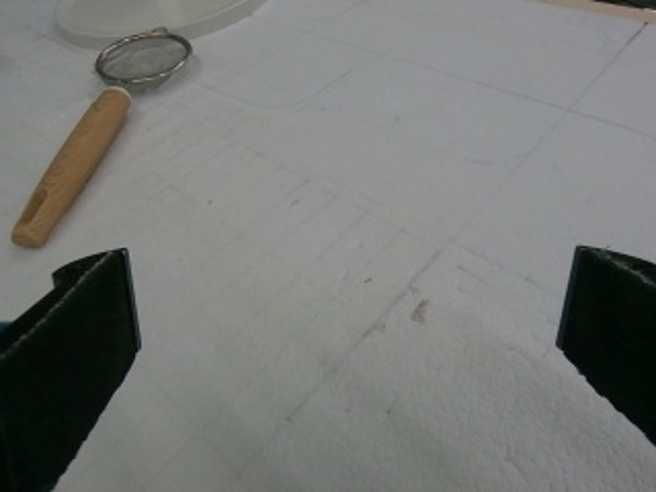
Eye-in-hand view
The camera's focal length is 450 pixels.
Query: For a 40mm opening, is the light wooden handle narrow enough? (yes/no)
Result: Yes
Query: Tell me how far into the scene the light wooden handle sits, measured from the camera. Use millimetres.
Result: About 235mm
